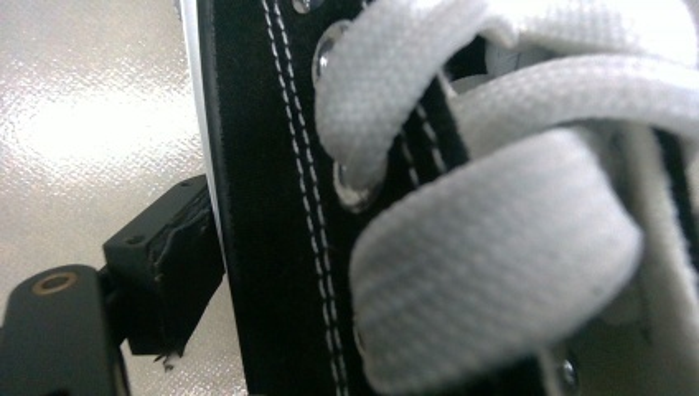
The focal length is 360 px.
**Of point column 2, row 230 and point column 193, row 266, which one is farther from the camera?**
point column 2, row 230

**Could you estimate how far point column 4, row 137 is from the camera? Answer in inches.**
~10.2 in

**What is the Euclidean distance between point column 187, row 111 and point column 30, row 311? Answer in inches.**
~9.4 in

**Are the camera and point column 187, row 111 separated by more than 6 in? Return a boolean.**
true

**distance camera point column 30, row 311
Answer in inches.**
~2.4 in

